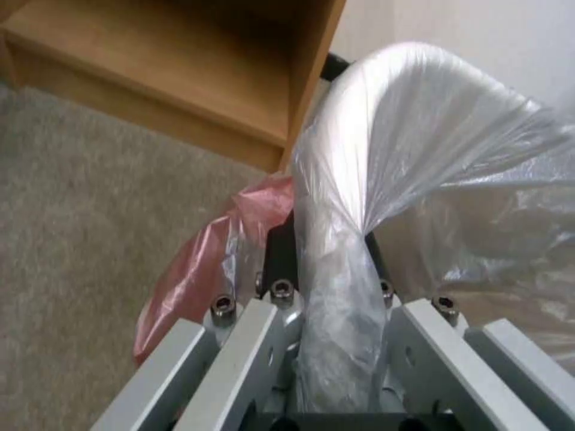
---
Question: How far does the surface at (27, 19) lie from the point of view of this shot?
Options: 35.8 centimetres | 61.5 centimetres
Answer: 35.8 centimetres

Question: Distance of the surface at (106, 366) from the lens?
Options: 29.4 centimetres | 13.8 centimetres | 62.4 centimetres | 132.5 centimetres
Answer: 29.4 centimetres

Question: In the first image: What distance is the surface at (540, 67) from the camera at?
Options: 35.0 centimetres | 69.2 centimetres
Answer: 69.2 centimetres

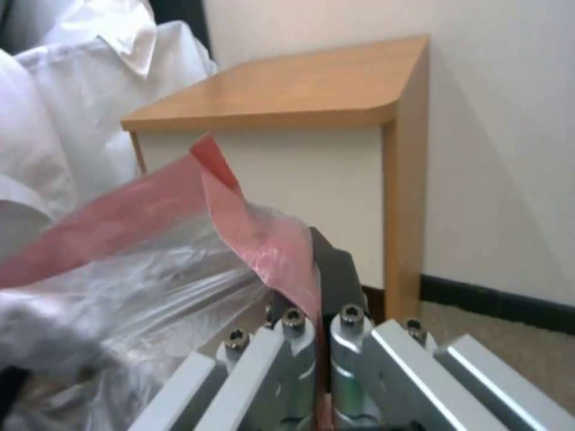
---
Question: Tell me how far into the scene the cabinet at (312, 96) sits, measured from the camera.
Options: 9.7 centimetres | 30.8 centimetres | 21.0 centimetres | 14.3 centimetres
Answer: 30.8 centimetres

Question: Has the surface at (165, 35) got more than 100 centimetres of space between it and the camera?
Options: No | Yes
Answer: No

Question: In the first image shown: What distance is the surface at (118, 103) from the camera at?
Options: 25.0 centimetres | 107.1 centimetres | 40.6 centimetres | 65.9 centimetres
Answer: 40.6 centimetres

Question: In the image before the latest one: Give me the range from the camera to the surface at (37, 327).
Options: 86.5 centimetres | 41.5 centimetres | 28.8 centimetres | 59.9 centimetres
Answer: 28.8 centimetres

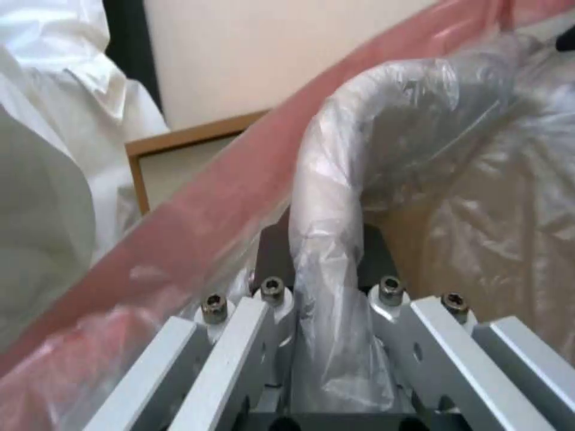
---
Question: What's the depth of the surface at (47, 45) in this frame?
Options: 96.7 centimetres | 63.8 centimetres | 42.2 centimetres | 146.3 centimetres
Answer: 42.2 centimetres

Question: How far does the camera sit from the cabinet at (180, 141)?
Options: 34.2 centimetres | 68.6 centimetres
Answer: 34.2 centimetres

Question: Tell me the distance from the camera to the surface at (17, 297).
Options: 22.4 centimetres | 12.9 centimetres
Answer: 22.4 centimetres

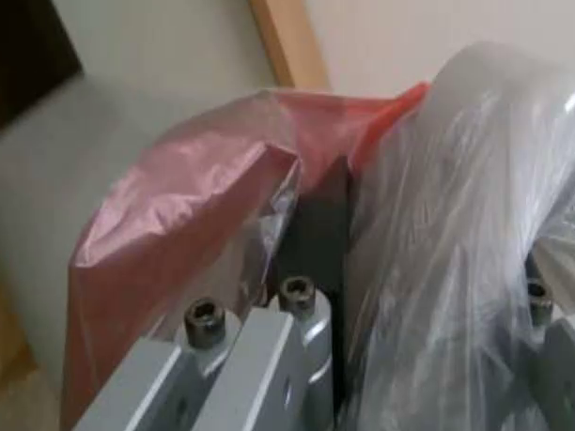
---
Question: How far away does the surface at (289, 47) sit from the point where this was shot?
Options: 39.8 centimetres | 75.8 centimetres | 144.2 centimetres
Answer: 39.8 centimetres

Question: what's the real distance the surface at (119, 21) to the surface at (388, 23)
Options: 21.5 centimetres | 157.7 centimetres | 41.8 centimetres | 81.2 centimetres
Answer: 41.8 centimetres

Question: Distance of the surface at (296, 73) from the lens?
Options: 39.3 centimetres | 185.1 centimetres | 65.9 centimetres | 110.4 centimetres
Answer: 39.3 centimetres

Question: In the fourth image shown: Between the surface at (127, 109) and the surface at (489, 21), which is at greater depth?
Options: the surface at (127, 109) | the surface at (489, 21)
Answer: the surface at (489, 21)

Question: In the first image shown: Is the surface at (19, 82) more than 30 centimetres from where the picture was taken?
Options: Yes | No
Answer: Yes

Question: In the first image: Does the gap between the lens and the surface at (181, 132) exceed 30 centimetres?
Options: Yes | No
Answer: Yes

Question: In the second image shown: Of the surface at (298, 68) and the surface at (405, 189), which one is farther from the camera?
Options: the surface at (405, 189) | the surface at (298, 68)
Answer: the surface at (298, 68)

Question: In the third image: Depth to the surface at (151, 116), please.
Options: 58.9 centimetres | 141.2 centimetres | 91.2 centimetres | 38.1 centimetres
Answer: 58.9 centimetres

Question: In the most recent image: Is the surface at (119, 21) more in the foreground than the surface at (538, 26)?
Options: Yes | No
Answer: Yes

